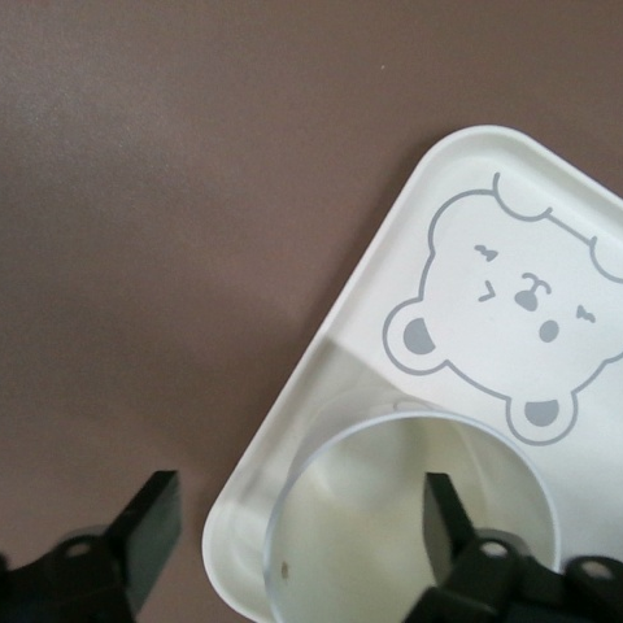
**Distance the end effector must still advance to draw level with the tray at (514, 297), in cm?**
Roughly 5.2 cm.

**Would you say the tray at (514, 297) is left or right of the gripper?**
Going by the photo, right.

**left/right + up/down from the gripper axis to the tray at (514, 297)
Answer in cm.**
Move 8.6 cm right and 6.6 cm up.

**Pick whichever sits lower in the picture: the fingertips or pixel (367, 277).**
The fingertips are lower in the picture.

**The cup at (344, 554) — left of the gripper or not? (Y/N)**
N

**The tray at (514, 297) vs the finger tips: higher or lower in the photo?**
The tray at (514, 297) is higher in the photo.

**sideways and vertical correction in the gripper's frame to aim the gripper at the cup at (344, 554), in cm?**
You'd move 1.5 cm right and 3.0 cm down.

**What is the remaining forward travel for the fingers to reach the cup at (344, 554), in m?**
Approx. 0.024 m.

